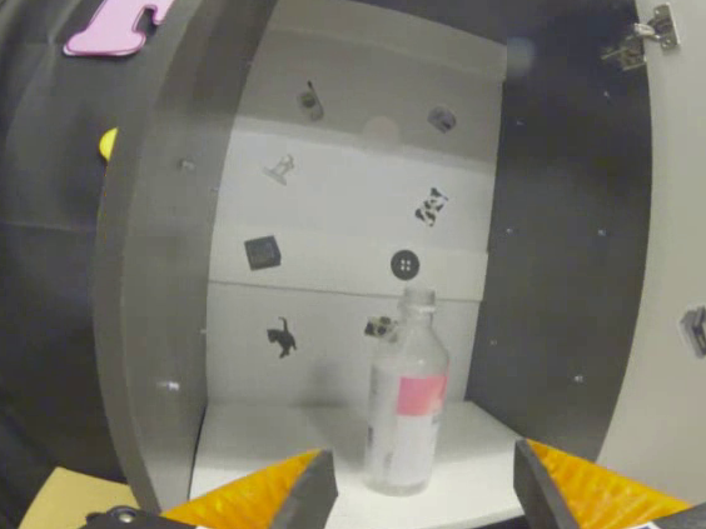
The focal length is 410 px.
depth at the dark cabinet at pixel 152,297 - 21 cm
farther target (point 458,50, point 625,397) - Point 458,50
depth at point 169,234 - 24 cm
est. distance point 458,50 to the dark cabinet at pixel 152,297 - 56 cm
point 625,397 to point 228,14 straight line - 47 cm
